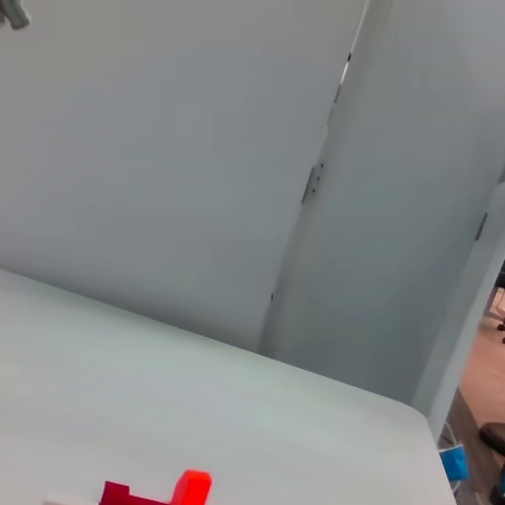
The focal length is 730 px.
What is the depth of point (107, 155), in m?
0.847
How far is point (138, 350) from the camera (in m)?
0.748
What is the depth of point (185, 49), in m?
0.809
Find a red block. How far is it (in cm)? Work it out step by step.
Location: (192, 487)
Endpoints: (174, 490), (205, 500)
Size in pixels = sqrt((205 - 174)^2 + (500 - 490)^2) = 33 px
True size: about 2.0 cm
Depth = focal length * true size / size in pixels = 730 * 2.0 / 33 = 44.2 cm
